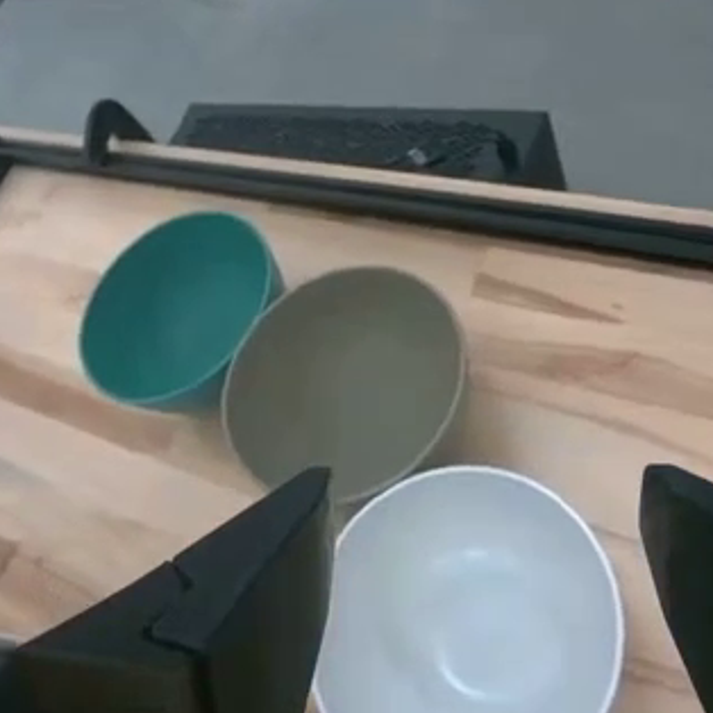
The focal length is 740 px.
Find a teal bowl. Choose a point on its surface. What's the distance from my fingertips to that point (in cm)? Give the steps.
Where the fingertips would meet: pixel (488, 490), depth ≈ 10.9 cm
Teal bowl: pixel (185, 291), depth ≈ 55.3 cm
Ahead = object depth - fingertip depth = 55.3 - 10.9 = 44.4 cm
Right of the fingertips ≈ -18.4 cm
Down from the fingertips ≈ -7.3 cm
Distance = √(ahead² + right² + down²) = √(44.4² + (-18.4)² + (-7.3)²) = 48.6 cm
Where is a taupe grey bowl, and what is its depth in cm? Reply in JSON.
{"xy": [348, 371], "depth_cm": 47.1}
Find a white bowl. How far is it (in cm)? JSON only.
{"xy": [468, 668], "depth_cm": 39.1}
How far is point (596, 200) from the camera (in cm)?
50.0
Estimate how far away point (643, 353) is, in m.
0.447
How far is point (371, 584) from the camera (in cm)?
38.3
